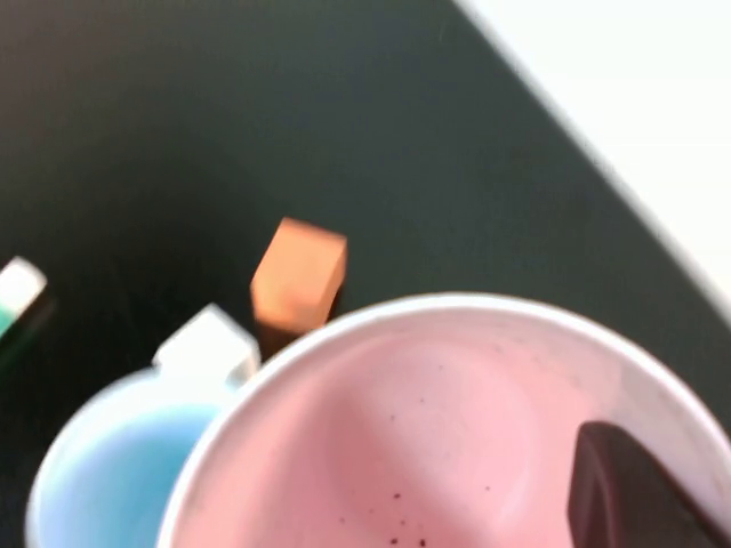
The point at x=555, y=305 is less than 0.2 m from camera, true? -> no
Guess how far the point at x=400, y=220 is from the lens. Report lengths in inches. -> 15.9
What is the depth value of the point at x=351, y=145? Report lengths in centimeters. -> 43.4
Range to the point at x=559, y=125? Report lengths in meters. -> 0.451
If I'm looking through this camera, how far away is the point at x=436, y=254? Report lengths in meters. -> 0.395
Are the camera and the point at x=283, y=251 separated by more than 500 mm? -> no
